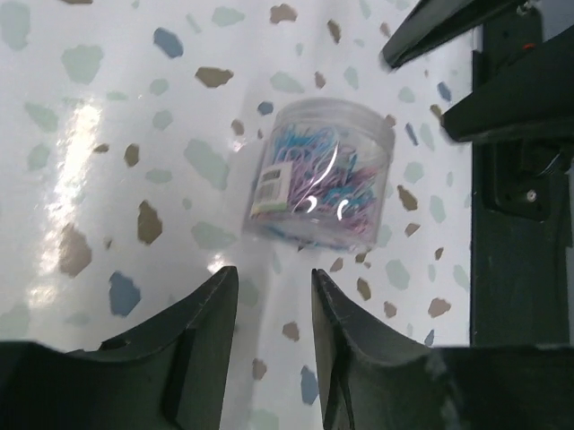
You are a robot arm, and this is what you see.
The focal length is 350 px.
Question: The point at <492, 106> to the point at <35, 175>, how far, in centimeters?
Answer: about 17.0 centimeters

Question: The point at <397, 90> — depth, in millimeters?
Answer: about 238 millimeters

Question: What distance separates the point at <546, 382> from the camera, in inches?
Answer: about 1.2 inches

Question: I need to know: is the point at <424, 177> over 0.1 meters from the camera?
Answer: yes

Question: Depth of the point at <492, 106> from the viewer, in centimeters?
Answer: about 10.9 centimeters

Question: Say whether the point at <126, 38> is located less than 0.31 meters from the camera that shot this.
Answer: yes

